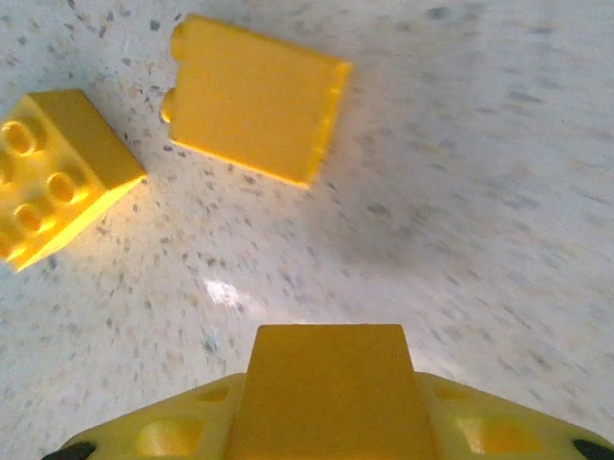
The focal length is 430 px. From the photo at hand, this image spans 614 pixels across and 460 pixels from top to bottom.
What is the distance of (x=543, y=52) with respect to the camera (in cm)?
9.9

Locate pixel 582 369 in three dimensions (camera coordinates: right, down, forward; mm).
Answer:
(84, 43, 126)

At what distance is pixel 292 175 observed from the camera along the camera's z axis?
0.355 feet

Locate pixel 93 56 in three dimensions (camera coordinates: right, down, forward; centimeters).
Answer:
(-6.1, -5.0, 12.5)

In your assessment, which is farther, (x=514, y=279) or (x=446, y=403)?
(x=514, y=279)

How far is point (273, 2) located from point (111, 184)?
0.212 feet

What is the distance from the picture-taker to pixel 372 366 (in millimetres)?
82

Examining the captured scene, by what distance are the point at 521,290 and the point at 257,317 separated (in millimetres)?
83

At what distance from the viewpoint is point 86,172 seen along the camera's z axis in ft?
0.381

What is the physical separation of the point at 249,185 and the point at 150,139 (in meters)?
0.033

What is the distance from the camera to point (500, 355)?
13.0 centimetres

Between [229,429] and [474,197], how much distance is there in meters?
0.085

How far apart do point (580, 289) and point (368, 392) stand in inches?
3.13

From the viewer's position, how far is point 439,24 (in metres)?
0.102

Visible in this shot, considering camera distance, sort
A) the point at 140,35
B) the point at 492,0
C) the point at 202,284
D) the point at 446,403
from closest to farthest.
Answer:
1. the point at 446,403
2. the point at 492,0
3. the point at 140,35
4. the point at 202,284

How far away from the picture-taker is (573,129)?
0.340ft

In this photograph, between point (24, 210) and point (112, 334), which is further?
point (112, 334)

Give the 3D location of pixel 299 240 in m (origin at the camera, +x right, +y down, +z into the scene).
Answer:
(-0.002, 0.003, 0.131)

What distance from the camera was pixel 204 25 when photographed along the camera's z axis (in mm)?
100

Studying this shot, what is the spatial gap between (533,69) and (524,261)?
0.051 metres

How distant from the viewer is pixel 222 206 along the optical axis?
13.3 cm

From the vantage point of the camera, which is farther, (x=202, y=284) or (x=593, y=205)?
(x=202, y=284)

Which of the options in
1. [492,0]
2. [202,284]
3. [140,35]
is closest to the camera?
[492,0]
